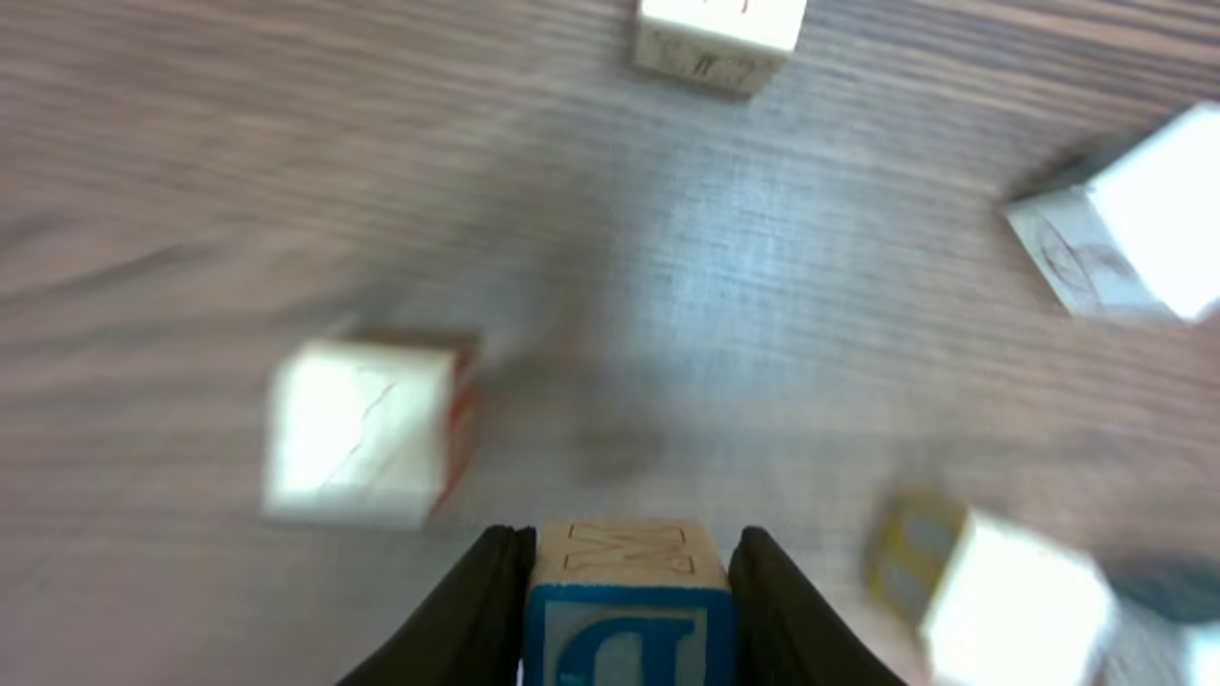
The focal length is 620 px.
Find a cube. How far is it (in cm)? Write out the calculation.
Position in the image: (630, 606)
Opposite edges: (527, 603), (731, 603)
Size in the image = 731 − 527 = 204 px
Physical size ≈ 2.5 cm
Depth = focal length × physical size / size in the image = 620 × 2.5 / 204 = 7.6 cm
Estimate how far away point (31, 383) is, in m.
0.147
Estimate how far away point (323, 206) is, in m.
0.146
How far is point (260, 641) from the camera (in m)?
0.151
